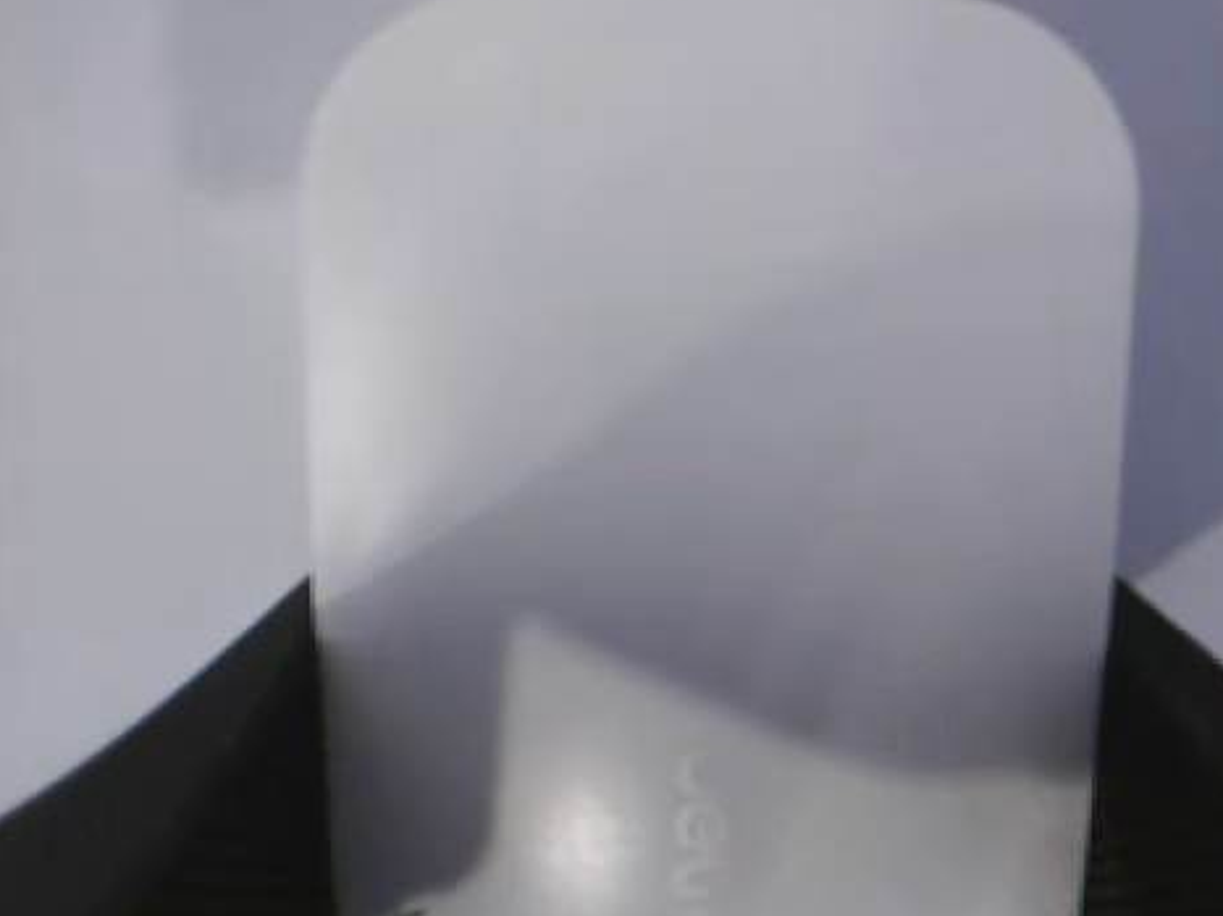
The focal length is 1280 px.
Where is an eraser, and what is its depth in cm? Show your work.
Pixel: (709, 371)
Opposite edges: (310, 518), (1116, 518)
Apparent span = 1116 - 310 = 806 px
True span ≈ 6.1 cm
Distance from the camera = focal length · true span / apparent span = 1280 · 6.1 / 806 = 9.7 cm
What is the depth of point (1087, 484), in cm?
9.7
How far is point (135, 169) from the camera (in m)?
0.132
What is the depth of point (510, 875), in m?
0.103
